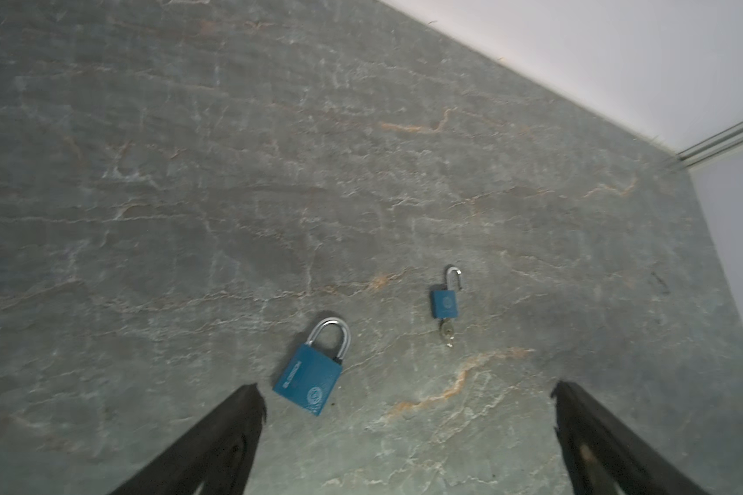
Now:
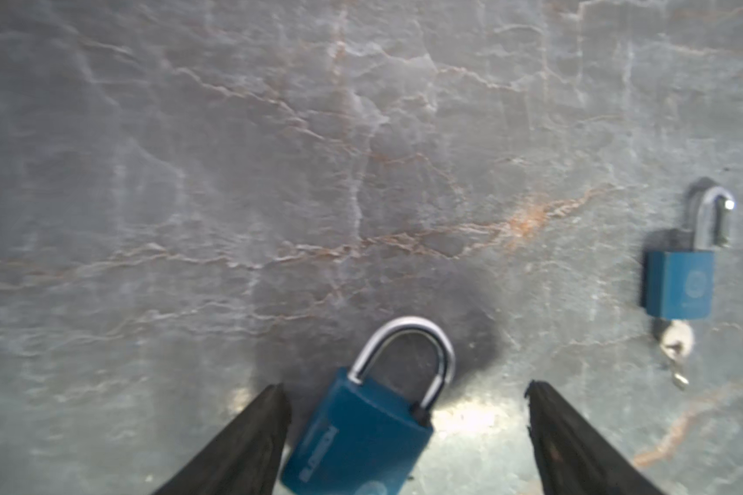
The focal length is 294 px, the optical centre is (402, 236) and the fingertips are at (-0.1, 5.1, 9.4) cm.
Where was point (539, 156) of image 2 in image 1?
[382, 256]
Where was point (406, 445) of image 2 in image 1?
[331, 371]
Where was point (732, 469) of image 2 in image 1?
[492, 399]
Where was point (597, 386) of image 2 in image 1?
[419, 354]
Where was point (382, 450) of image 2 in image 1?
[320, 372]
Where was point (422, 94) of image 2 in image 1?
[335, 234]
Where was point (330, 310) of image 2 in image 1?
[296, 319]
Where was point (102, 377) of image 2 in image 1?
[189, 351]
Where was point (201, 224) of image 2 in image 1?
[244, 283]
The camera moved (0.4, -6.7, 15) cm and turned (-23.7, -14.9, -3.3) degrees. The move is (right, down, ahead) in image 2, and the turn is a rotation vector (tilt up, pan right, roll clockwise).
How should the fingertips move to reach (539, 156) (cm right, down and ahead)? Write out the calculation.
Same point in image 1: (382, 256)
Lens distortion: small
Corrected for the turn = (382, 256) rotated by (23.7, 14.9, 3.3) degrees = (464, 130)
Parallax in x = 464 - 539 = -75 px
Pixels from centre = 464 - 402 = 62 px
Depth = (focal length * move right - pixels from centre * move ahead) / parallax = (294 * 0.4 - 62 * 15) / (-75) = (117.6 - 930) / (-75) = -812.4 / (-75) = 10.8 cm
Right of the camera = (x - centre x) * depth / focal length = (539 - 402) * 10.8 / 294 = 5.0 cm
Down from the camera = (y - centre y) * depth / focal length = (156 - 236) * 10.8 / 294 = -2.9 cm
From the fingertips = (right, down, depth) - fingertips = (5.0, -2.9, 10.8) - (-0.1, 5.1, 9.4) = (5.1, -8.0, 1.4) cm
Is that point where the fingertips would close? no
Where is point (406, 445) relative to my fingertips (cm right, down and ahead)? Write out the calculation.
Same point in image 1: (331, 371)
Lens distortion: small
Corrected for the turn = (331, 371) rotated by (23.7, 14.9, 3.3) degrees = (409, 237)
Parallax in y = 237 - 445 = -208 px
Pixels from centre = 237 - 236 = 1 px
Depth = (focal length * move down - pixels from centre * move ahead) / parallax = (294 * (-6.7) - 1 * 15) / (-208) = (-1969.8 - 15) / (-208) = -1984.8 / (-208) = 9.5 cm
Right of the camera ~ 0.1 cm
Down from the camera ~ 6.4 cm
From the fingertips = (right, down, depth) - fingertips = (0.1, 6.4, 9.5) - (-0.1, 5.1, 9.4) = (0.2, 1.3, 0.1) cm
Is that point where the fingertips would close? maybe
